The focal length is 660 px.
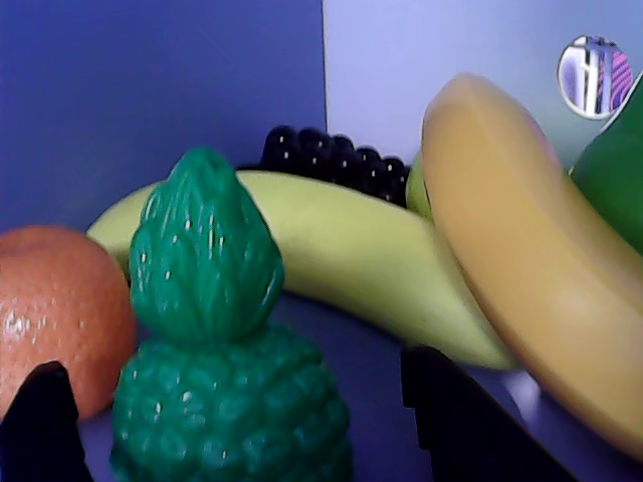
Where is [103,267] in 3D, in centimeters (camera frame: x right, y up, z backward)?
(-5.8, -0.7, -15.6)

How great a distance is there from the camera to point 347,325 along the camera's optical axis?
0.195 meters

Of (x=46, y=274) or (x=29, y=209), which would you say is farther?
(x=29, y=209)

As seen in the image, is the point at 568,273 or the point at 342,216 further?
the point at 342,216

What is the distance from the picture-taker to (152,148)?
25.2 cm

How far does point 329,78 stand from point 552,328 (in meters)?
0.213

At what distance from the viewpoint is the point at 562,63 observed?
0.247 metres

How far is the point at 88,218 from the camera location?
238 millimetres

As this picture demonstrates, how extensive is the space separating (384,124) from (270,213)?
0.116 m

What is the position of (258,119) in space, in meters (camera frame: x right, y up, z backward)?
(-0.038, 0.051, -0.289)

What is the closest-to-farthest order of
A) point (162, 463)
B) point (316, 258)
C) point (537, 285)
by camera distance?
point (162, 463) → point (537, 285) → point (316, 258)

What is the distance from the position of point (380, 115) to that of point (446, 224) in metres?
0.155

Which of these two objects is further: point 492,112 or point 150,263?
point 492,112

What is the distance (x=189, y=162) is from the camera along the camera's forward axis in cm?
10.3

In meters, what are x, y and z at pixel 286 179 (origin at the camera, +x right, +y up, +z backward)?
(-0.019, 0.019, -0.216)

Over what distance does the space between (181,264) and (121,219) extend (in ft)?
0.435

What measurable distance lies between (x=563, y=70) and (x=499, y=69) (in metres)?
0.028

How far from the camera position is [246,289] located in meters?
0.102

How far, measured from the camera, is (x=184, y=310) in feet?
0.329

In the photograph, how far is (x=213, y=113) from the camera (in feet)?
0.887

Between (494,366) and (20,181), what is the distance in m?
0.167

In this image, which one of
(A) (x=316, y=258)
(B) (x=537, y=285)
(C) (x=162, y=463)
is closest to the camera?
(C) (x=162, y=463)

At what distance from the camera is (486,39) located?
26.7 centimetres
